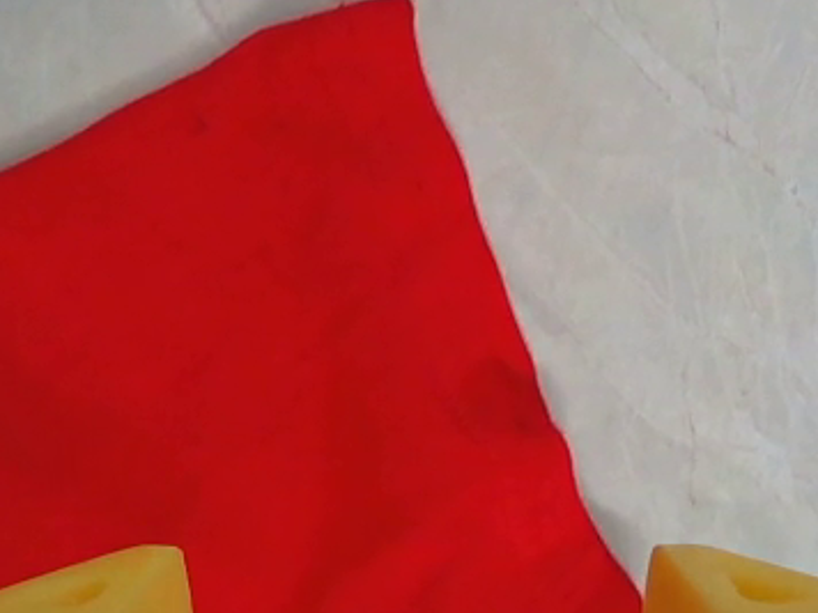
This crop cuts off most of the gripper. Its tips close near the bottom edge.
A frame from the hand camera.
For alignment with the red cloth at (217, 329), what lateral step should the arm take in meters?

0.035 left

How far into the scene is the red cloth, counting from the camera in meters? Digits only.

0.161

